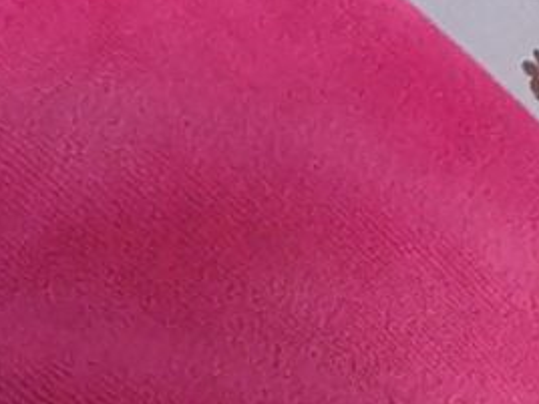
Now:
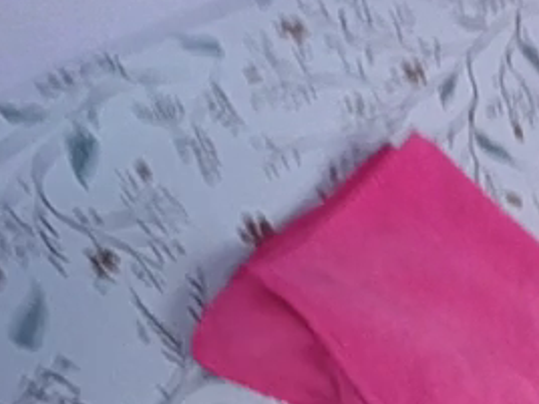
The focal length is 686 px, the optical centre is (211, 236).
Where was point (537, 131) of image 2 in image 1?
out of view
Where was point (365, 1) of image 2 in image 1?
out of view
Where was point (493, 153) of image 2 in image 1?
out of view
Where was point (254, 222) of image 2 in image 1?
out of view
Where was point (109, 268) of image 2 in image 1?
out of view
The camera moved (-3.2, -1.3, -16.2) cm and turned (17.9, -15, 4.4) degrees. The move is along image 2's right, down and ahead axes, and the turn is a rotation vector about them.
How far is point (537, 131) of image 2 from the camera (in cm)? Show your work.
Same point in image 1: out of view, so can't triangulate
Depth by eye ≈ 35.6 cm
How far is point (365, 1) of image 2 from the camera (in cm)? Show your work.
Same point in image 1: out of view, so can't triangulate
Depth by eye ≈ 40.9 cm
